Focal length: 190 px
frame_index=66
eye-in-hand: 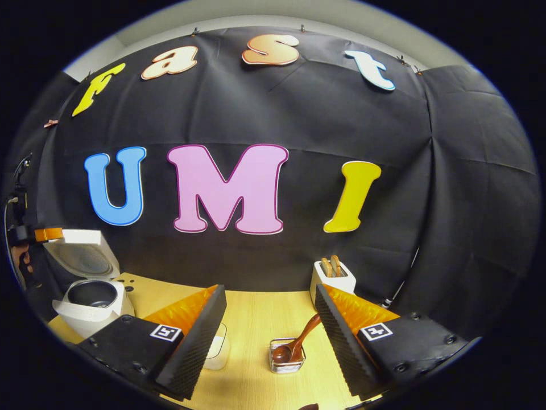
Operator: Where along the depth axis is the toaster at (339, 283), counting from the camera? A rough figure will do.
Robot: around 51 cm
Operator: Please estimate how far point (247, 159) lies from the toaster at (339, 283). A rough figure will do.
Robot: around 52 cm
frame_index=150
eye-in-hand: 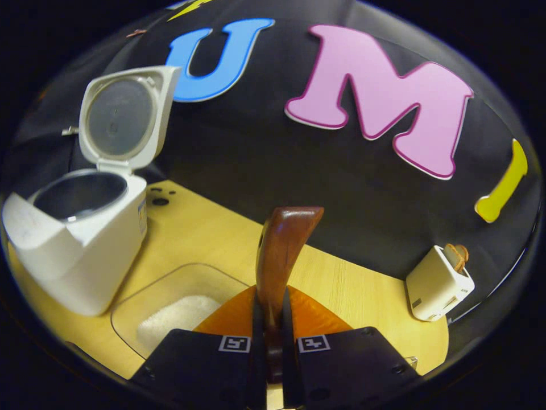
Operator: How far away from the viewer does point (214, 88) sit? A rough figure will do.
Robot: around 31 cm
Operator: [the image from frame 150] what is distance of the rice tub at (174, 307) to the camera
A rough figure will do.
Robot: around 21 cm
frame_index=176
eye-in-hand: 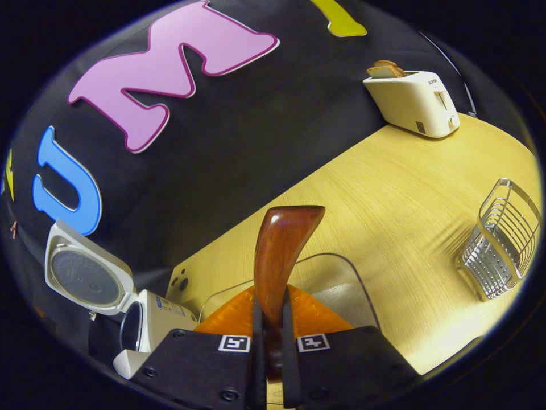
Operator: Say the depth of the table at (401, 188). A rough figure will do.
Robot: around 26 cm
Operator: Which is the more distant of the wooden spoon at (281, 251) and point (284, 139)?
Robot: point (284, 139)
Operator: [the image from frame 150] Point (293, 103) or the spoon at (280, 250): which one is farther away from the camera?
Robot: point (293, 103)
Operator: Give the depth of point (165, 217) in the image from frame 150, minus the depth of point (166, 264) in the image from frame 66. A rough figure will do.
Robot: -17 cm
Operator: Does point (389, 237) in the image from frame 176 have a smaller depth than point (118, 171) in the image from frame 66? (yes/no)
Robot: yes
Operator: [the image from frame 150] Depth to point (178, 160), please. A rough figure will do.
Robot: around 49 cm
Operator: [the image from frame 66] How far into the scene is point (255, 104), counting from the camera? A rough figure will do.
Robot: around 47 cm
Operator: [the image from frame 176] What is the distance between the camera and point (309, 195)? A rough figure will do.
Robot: around 41 cm
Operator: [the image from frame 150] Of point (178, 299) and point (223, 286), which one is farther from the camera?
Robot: point (223, 286)
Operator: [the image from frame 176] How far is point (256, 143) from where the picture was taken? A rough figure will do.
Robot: around 35 cm
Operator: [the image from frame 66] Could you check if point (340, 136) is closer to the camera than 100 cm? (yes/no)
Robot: yes
